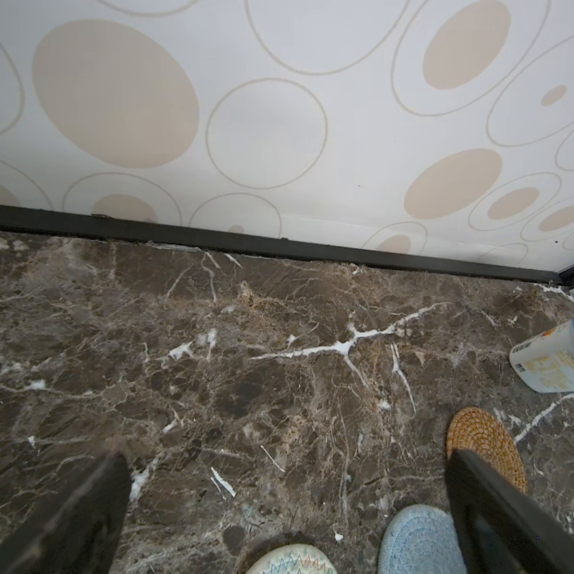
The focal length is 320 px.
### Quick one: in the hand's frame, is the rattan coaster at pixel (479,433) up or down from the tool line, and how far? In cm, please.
20.5 cm down.

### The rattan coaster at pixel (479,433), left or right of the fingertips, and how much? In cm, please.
20.9 cm right.

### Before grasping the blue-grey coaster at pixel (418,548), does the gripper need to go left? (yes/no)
No.

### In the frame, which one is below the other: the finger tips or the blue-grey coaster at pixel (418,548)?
The blue-grey coaster at pixel (418,548).

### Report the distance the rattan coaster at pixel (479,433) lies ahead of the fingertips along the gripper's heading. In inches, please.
7.2 in.

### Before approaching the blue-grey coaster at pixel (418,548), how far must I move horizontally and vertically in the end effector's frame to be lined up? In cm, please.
11.1 cm right / 22.1 cm down.

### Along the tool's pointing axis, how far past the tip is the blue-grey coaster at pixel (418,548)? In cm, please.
8.7 cm.

